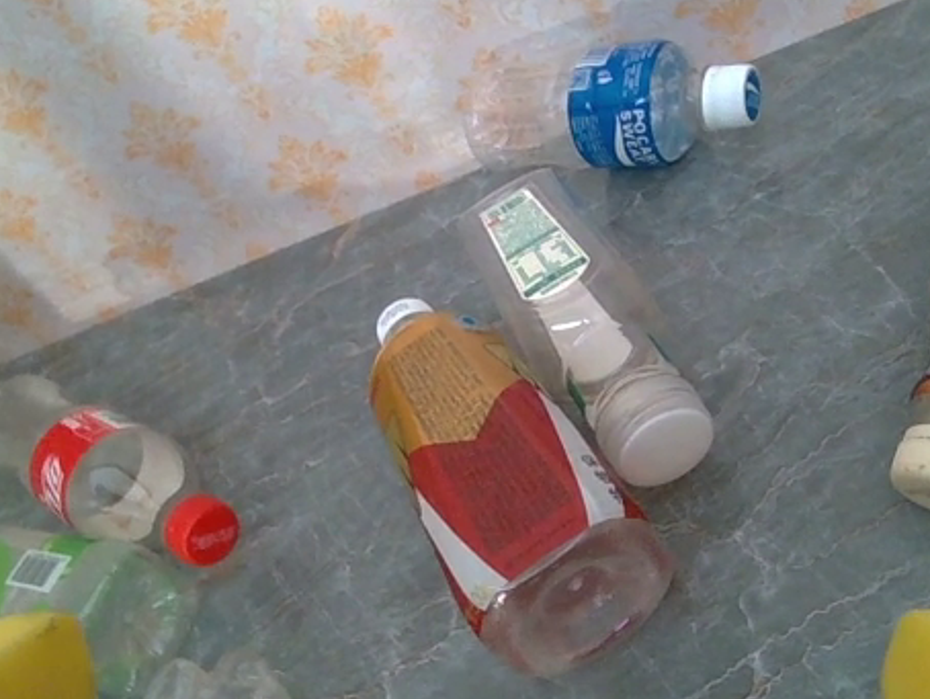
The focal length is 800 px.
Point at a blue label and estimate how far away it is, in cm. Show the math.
Location: (609, 99)
Opposite edges: (615, 48), (622, 166)
Span in the image = √((622 − 615)² + (166 − 48)²) = 118 px
Physical span ≈ 6.0 cm
Depth = focal length × physical span / span in the image = 800 × 6.0 / 118 = 40.7 cm
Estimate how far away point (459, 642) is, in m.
0.307
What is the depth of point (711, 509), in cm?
29.8
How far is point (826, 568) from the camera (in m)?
0.266
